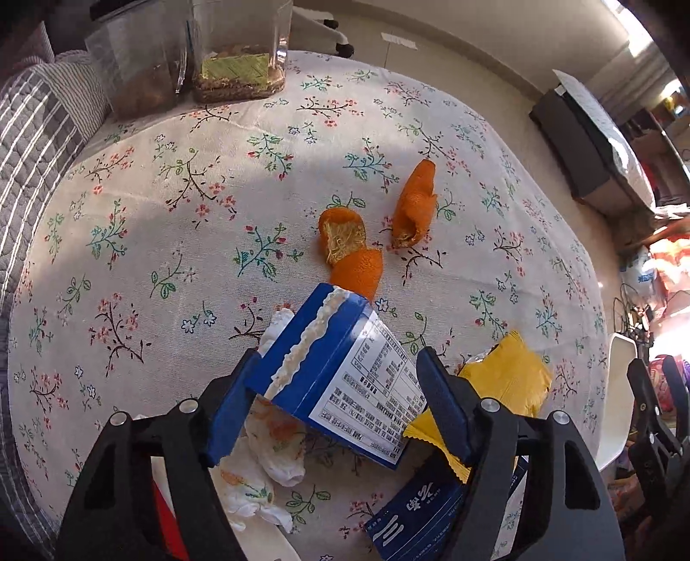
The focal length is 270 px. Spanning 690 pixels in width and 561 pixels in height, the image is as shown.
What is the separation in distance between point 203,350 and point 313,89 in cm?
25.2

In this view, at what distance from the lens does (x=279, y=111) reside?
7.72 inches

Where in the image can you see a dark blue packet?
(414,518)

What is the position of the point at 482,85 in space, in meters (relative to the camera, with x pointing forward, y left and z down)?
(0.836, -0.663, -0.929)

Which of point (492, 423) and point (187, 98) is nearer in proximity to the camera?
point (492, 423)

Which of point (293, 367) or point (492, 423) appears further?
point (293, 367)

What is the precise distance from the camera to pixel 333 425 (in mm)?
95

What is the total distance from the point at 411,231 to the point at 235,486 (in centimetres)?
18.4

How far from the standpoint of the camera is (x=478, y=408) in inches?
2.70

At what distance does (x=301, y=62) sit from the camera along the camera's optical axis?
8.94 inches

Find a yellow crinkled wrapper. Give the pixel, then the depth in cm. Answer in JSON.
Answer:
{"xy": [505, 380], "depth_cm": 13.5}

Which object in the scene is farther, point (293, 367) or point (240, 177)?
point (240, 177)

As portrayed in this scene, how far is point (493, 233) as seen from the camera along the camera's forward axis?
0.205 meters

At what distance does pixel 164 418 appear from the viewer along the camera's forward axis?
0.063 metres

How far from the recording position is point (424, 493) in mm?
122

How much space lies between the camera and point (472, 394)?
3.05 inches

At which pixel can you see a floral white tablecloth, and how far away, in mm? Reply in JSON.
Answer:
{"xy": [173, 242], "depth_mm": 150}

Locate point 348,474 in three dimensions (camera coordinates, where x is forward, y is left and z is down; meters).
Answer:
(0.135, -0.005, 0.117)

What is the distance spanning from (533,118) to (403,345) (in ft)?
4.769

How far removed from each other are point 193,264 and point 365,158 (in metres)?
0.151
